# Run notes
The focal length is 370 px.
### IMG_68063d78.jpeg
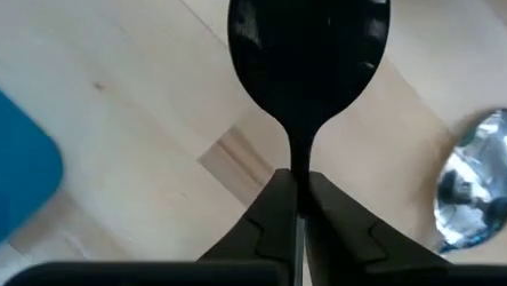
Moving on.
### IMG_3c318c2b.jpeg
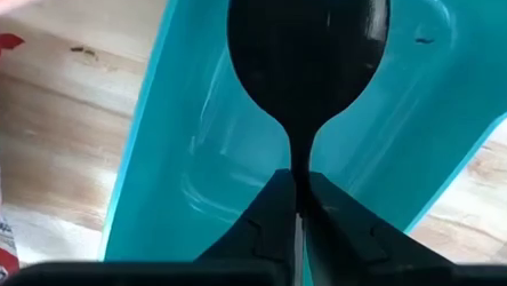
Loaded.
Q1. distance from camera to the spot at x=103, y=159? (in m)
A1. It's about 0.184 metres away.

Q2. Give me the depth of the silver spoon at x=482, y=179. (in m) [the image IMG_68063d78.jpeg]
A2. 0.154 metres.

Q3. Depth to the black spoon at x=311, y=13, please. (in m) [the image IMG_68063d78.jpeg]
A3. It's 0.089 metres away.

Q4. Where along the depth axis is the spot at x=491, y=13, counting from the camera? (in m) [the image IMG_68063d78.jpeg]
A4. 0.143 metres.

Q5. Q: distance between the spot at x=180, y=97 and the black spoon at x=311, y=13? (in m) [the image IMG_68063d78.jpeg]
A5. Close to 0.081 metres.

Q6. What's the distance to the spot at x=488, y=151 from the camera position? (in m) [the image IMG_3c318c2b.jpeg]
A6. The camera is 0.160 metres from the spot at x=488, y=151.

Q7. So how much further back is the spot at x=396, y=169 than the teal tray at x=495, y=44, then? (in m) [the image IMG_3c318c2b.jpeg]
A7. Roughly 0.034 metres.

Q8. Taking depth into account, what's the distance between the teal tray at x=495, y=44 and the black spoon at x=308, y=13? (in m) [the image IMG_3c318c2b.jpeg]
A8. roughly 0.067 metres

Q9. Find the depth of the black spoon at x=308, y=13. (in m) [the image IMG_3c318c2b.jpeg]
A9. The black spoon at x=308, y=13 sits about 0.090 metres away.

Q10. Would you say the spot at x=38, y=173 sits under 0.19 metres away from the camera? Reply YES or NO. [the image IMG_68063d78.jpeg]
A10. YES.

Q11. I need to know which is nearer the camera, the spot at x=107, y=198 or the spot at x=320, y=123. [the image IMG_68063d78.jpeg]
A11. Should be the spot at x=320, y=123.

